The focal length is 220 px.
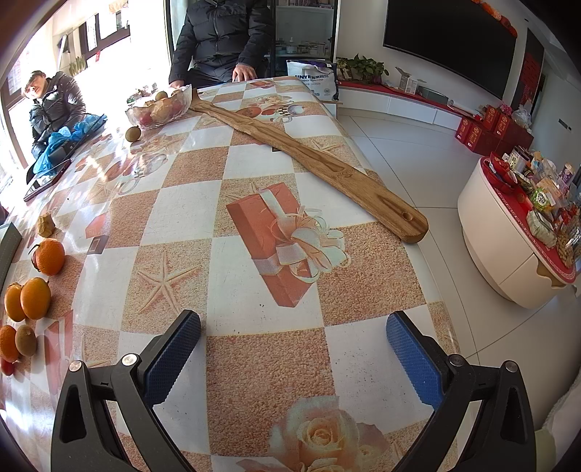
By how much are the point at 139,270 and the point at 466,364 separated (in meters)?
0.19

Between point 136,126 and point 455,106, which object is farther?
point 455,106

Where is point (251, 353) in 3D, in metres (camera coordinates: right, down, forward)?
(-0.021, 0.053, 0.103)

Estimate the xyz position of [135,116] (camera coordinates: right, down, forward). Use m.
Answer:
(-0.253, -0.211, 0.247)

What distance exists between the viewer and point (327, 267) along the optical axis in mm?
132

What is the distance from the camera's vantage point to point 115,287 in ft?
0.39

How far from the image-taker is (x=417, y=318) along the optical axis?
0.11 metres

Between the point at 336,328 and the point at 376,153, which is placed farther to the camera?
the point at 376,153

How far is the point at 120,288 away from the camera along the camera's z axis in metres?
0.12

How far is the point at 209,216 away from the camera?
0.516 feet

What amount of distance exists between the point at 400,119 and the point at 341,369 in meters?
2.21

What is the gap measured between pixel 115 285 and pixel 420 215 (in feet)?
0.73

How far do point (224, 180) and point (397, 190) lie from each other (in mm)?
1068

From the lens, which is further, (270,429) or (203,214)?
(203,214)

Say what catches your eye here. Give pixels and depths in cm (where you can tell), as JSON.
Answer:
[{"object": "long wooden paddle", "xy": [309, 160], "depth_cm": 18.1}, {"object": "oranges", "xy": [35, 298]}]

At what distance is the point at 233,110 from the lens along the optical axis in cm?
29.4

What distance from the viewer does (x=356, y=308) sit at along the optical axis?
11.6 centimetres

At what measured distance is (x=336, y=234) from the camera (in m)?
0.15
